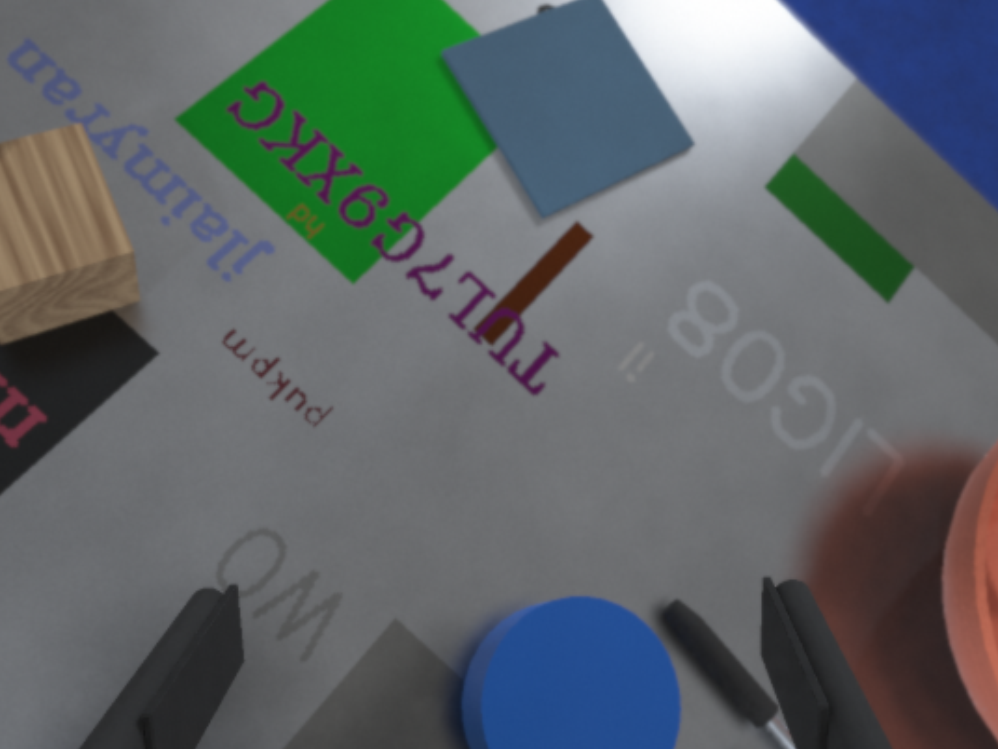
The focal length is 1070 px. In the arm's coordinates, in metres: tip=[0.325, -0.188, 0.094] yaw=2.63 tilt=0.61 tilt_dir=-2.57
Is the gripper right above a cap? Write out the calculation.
Cap: pixel (572, 707)
Spot straight below the gripper: (401, 642)
Gap right in the picture ≈ 0.036 m
Gap up in the picture ≈ -0.014 m
Picture right, in the arm's axes = (cos(yaw), sin(yaw)) = (cos(2.63), sin(2.63)) = (-0.872, 0.490)
Picture up, in the arm's axes = (-sin(yaw), cos(yaw)) = (-0.490, -0.872)
Move = gap right × picture right + gap up × picture up = 0.036 × (-0.872, 0.490) + (-0.014) × (-0.490, -0.872) = (-0.025, 0.030) m
Goal = tip + move = (0.325, -0.188) + (-0.025, 0.030) = (0.300, -0.158) m
Distance to move = √((-0.025)² + 0.030²) = 0.039 m
Lined up (within 0.02 m)? 0.039 ≥ 0.02, so no
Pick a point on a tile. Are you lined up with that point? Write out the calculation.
Tile: pixel (568, 101)
Spot straight below the gripper: (401, 642)
Gap right in the picture ≈ 0.043 m
Gap up in the picture ≈ 0.149 m
Picture right, in the arm's axes = (cos(yaw), sin(yaw)) = (cos(2.63), sin(2.63)) = (-0.872, 0.490)
Picture up, in the arm's axes = (-sin(yaw), cos(yaw)) = (-0.490, -0.872)
Move = gap right × picture right + gap up × picture up = 0.043 × (-0.872, 0.490) + 0.149 × (-0.490, -0.872) = (-0.111, -0.109) m
Goal = tip + move = (0.325, -0.188) + (-0.111, -0.109) = (0.214, -0.297) m
Distance to move = √((-0.111)² + (-0.109)²) = 0.156 m
Lined up (within 0.02 m)? 0.156 ≥ 0.02, so no
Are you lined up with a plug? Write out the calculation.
Plug: pixel (728, 673)
Spot straight below the gripper: (401, 642)
Gap right in the picture ≈ 0.080 m
Gap up in the picture ≈ -0.006 m
Picture right, in the arm's axes = (cos(yaw), sin(yaw)) = (cos(2.63), sin(2.63)) = (-0.872, 0.490)
Picture up, in the arm's axes = (-sin(yaw), cos(yaw)) = (-0.490, -0.872)
Move = gap right × picture right + gap up × picture up = 0.080 × (-0.872, 0.490) + (-0.006) × (-0.490, -0.872) = (-0.067, 0.044) m
Goal = tip + move = (0.325, -0.188) + (-0.067, 0.044) = (0.258, -0.144) m
Distance to move = √((-0.067)² + 0.044²) = 0.080 m
Lined up (within 0.02 m)? 0.080 ≥ 0.02, so no
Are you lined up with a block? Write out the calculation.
Block: pixel (36, 231)
Spot straight below the gripper: (401, 642)
Gap right in the picture ≈ -0.084 m
Gap up in the picture ≈ 0.081 m
Picture right, in the arm's axes = (cos(yaw), sin(yaw)) = (cos(2.63), sin(2.63)) = (-0.872, 0.490)
Picture up, in the arm's axes = (-sin(yaw), cos(yaw)) = (-0.490, -0.872)
Move = gap right × picture right + gap up × picture up = -0.084 × (-0.872, 0.490) + 0.081 × (-0.490, -0.872) = (0.034, -0.112) m
Goal = tip + move = (0.325, -0.188) + (0.034, -0.112) = (0.359, -0.300) m
Distance to move = √(0.034² + (-0.112)²) = 0.117 m
Lined up (within 0.02 m)? 0.117 ≥ 0.02, so no
